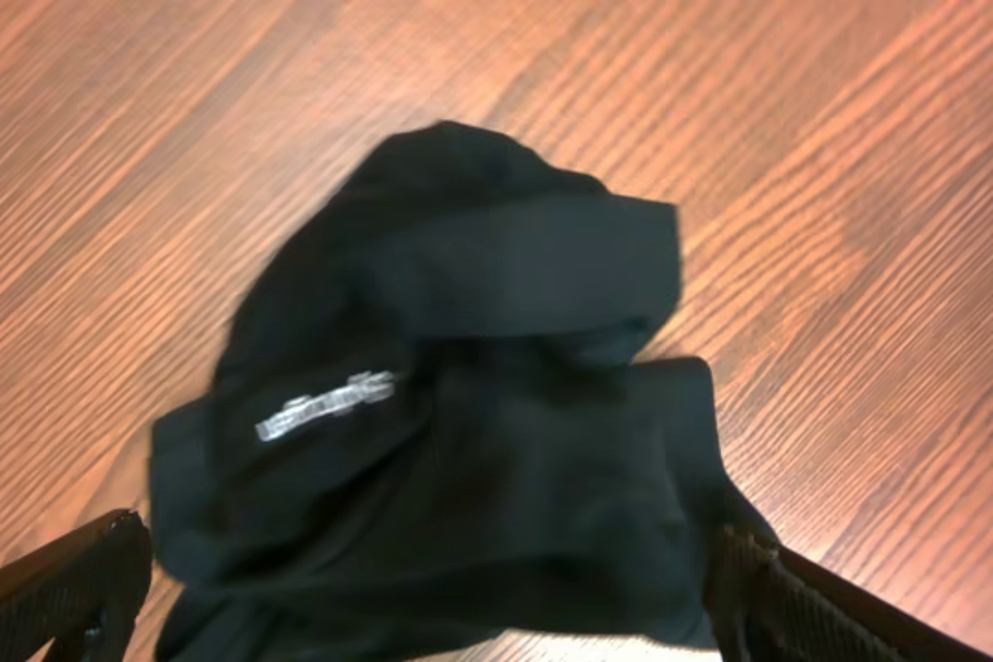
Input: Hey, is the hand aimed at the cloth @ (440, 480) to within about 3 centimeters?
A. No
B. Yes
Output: A
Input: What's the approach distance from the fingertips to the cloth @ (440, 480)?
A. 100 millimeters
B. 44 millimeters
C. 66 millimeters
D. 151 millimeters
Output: A
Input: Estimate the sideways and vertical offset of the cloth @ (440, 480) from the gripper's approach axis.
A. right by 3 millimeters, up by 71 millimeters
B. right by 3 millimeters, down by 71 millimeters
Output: B
